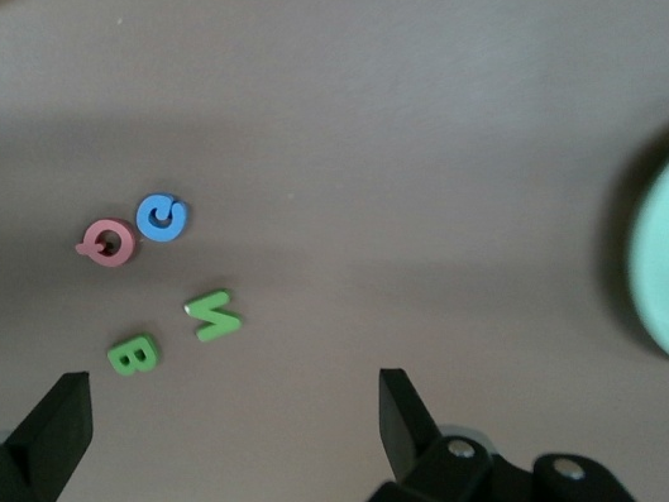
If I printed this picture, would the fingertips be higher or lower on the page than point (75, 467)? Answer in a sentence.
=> In the picture, the fingertips appear higher than point (75, 467).
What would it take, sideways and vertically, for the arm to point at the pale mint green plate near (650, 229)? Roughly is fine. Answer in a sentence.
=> Getting the TCP in line with the pale mint green plate near (650, 229) takes 26 centimetres to the right and 2 centimetres up.
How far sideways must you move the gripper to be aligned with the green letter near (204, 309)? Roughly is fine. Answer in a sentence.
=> The side offset from the fingertips to the green letter near (204, 309) works out to 3 centimetres to the left.
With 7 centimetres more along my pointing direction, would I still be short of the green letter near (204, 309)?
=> yes
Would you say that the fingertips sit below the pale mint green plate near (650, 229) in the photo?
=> Yes.
